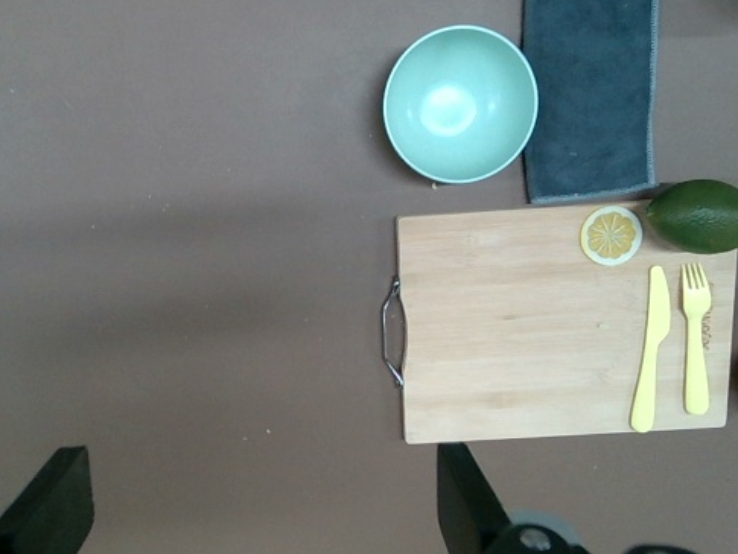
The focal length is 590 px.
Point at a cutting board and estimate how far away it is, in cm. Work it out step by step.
Pixel: (525, 329)
Edges: (406, 328), (732, 312)
Size in pixels = √((732 − 406)² + (328 − 312)²) = 326 px
Physical size ≈ 32.5 cm
Distance from the camera = focal length × physical size ÷ size in pixels = 590 × 32.5 ÷ 326 = 58.8 cm
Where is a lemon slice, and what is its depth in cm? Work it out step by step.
Pixel: (610, 236)
Edges: (580, 235), (641, 235)
Size in pixels = 641 − 580 = 61 px
Physical size ≈ 5.9 cm
Distance from the camera = focal length × physical size ÷ size in pixels = 590 × 5.9 ÷ 61 = 57.1 cm
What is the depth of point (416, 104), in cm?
54.6
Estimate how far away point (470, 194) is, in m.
0.57
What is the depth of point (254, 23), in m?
0.55
